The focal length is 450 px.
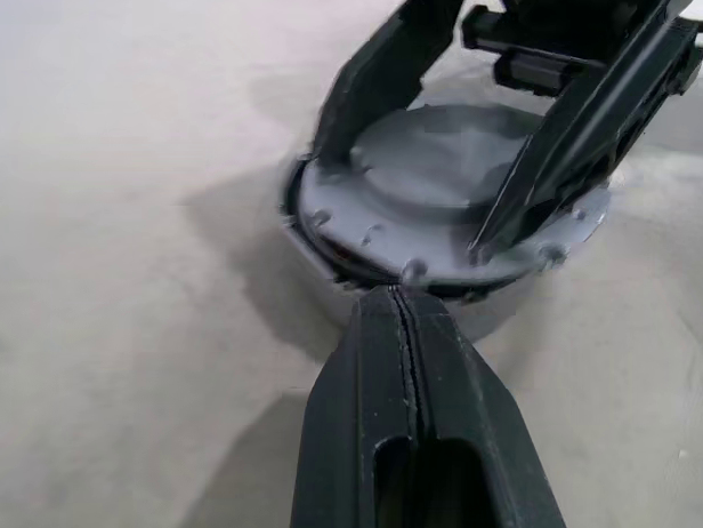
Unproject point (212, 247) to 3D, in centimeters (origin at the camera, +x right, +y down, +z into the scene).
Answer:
(-5.4, -0.6, 17.5)

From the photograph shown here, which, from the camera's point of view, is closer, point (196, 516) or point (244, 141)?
point (196, 516)

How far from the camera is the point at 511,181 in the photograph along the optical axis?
0.109 meters

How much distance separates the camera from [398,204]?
5.09 inches

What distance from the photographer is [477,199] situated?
0.410 feet

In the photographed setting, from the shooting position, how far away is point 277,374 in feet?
0.458

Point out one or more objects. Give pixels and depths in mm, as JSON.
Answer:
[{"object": "motor housing", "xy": [329, 286], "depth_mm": 135}]

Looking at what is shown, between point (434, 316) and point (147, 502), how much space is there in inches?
3.80

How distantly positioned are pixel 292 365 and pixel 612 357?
0.101m

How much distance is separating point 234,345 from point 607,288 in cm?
13.1

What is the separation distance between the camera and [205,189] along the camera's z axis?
19.8cm

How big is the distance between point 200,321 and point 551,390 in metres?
0.114

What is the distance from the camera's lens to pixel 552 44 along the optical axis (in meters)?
0.136

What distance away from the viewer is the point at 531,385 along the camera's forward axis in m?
0.136

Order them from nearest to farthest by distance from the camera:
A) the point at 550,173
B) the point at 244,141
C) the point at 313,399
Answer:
1. the point at 313,399
2. the point at 550,173
3. the point at 244,141

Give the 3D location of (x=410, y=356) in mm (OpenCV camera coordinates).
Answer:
(9, 14, 68)

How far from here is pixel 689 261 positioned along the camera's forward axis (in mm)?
169

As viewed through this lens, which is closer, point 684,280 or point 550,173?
point 550,173
